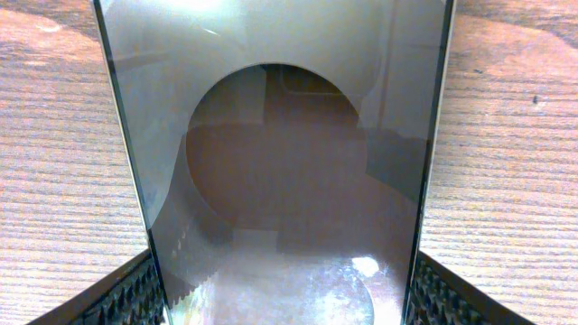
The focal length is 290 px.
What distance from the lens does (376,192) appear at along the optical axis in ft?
0.262

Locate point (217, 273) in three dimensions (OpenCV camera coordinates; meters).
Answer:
(-0.023, 0.034, 0.091)

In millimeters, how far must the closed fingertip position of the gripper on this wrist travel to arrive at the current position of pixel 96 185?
77

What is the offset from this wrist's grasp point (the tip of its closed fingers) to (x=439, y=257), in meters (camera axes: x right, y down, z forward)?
(0.061, 0.005, 0.023)

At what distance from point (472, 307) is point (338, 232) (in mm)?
36

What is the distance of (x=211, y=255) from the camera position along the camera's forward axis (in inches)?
3.49

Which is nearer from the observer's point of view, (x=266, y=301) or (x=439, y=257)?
(x=266, y=301)

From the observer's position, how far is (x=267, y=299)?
3.68 inches

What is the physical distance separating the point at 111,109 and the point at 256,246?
0.068 meters

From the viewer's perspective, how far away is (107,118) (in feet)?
0.330

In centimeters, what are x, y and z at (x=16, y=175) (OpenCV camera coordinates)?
(-10.2, 0.5, 10.8)

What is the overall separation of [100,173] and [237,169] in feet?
0.204

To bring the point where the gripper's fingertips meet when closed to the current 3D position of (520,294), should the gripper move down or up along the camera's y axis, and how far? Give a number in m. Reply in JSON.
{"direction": "down", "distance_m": 0.023}

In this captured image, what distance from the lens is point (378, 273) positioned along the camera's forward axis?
8.8 cm

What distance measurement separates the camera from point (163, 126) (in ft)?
0.248

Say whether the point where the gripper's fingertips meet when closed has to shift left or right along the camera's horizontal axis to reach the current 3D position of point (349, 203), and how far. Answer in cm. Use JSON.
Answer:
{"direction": "right", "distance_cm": 1.7}

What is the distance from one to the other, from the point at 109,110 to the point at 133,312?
0.214 feet

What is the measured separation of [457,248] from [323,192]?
73 millimetres

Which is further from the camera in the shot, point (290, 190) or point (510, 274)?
point (510, 274)

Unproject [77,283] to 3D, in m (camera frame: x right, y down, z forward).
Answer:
(-0.091, 0.051, 0.123)

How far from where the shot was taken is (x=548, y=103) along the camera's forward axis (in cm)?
9.8

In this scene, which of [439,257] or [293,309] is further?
[439,257]

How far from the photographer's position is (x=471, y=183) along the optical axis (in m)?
0.108

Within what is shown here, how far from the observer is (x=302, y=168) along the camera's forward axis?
0.079 m

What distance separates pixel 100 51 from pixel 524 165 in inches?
5.95
